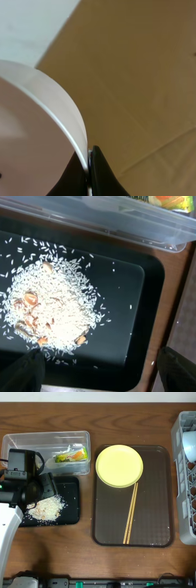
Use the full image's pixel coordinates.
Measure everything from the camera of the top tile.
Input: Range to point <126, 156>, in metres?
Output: I'd estimate 0.478 m.
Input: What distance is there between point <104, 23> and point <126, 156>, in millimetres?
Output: About 350 mm.
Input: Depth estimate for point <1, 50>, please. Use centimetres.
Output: Maybe 37.0 cm.
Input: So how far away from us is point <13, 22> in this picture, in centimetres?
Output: 34.0 cm or so.
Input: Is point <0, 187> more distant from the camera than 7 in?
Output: no
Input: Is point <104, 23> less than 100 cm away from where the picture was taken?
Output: yes
